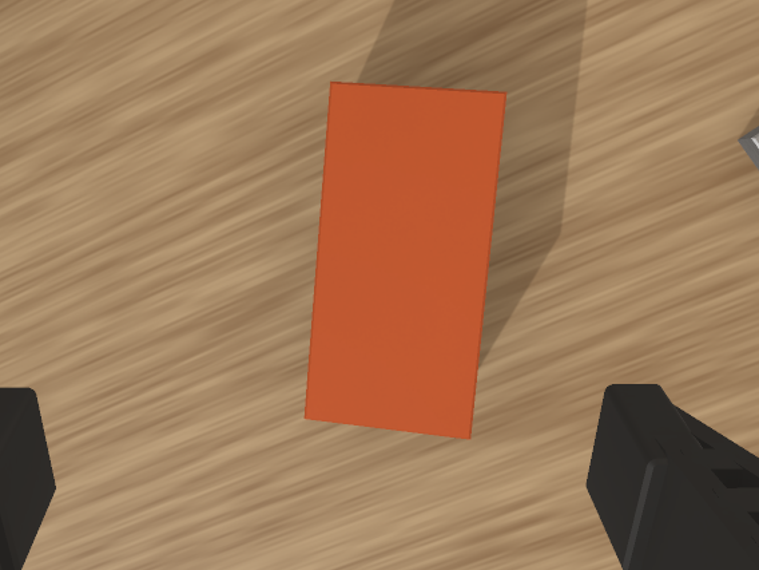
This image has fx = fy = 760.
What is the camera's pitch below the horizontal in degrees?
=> 81 degrees
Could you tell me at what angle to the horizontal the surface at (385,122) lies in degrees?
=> 0 degrees
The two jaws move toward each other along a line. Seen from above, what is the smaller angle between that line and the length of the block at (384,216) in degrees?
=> 85 degrees
